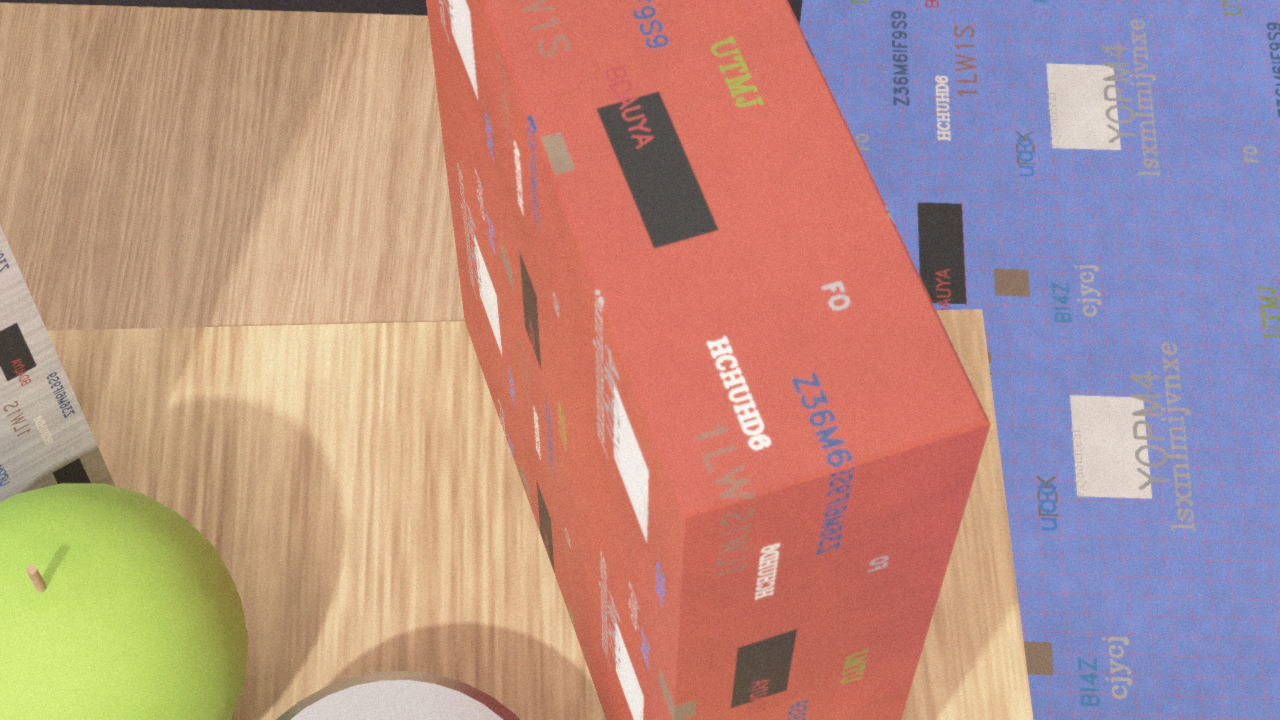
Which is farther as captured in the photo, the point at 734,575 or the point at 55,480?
the point at 55,480

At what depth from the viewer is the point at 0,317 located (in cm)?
52.5

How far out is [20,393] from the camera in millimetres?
553

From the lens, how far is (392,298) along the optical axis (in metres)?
0.656

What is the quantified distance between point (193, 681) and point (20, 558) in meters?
0.050

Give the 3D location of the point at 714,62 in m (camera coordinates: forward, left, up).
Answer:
(0.429, -0.014, 0.057)

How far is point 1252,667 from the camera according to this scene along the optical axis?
130.9 centimetres

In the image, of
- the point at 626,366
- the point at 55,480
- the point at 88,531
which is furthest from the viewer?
the point at 55,480

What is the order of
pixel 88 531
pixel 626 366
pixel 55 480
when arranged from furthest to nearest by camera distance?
pixel 55 480
pixel 88 531
pixel 626 366

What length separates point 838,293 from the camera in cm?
40.4

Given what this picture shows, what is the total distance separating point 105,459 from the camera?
62.7 cm

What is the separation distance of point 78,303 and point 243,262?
0.162 feet

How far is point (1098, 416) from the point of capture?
1.392 m

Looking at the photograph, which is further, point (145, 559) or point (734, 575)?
point (145, 559)

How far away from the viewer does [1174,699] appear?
1.299 meters

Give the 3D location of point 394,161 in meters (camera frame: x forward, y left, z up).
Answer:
(0.680, 0.075, 0.061)

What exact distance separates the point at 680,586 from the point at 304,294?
27.7 centimetres

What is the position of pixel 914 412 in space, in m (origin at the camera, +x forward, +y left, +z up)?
(0.391, -0.048, -0.009)

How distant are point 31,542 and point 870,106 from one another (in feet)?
3.433

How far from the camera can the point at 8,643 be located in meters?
0.518

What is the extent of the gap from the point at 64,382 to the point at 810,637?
0.216 meters

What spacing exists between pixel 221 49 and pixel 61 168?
0.064 metres
